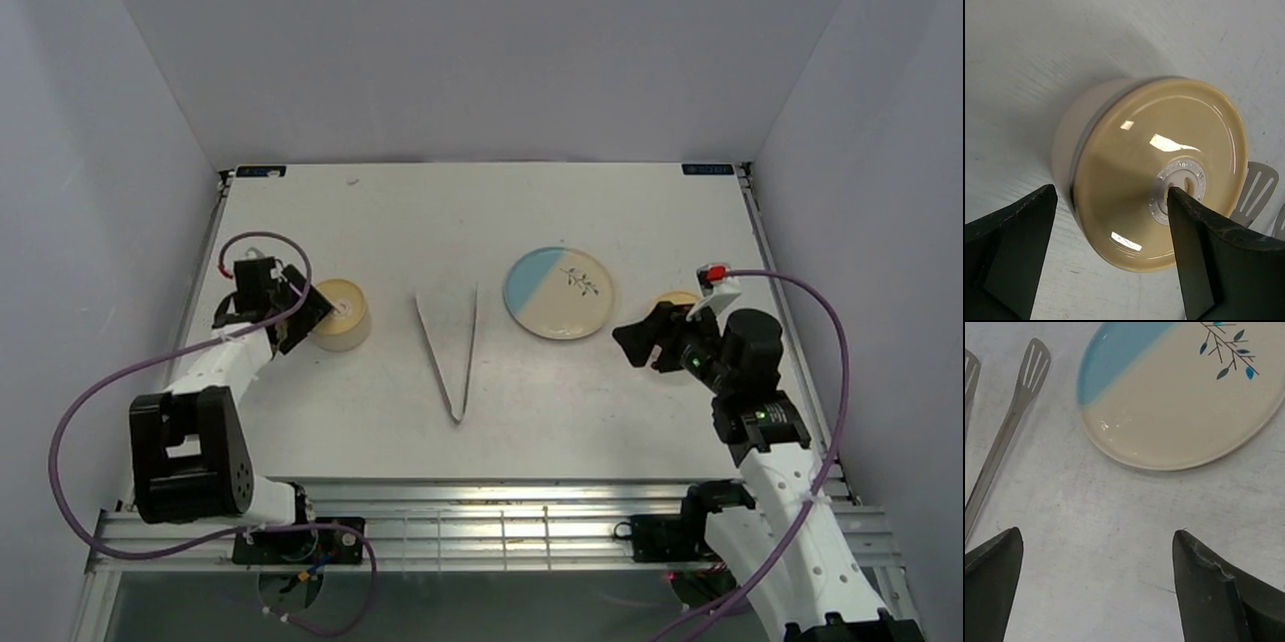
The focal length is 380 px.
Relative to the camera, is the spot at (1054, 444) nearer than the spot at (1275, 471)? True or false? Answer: false
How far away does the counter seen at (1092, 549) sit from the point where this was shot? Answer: 13.6 in
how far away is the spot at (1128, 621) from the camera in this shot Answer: 12.2 in
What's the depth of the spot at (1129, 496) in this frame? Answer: 13.7 in
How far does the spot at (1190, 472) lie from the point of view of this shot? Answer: 13.0 in
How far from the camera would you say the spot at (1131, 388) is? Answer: 14.8 in
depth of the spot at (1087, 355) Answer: 15.9 in
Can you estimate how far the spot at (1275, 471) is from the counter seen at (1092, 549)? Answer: 6.6 in
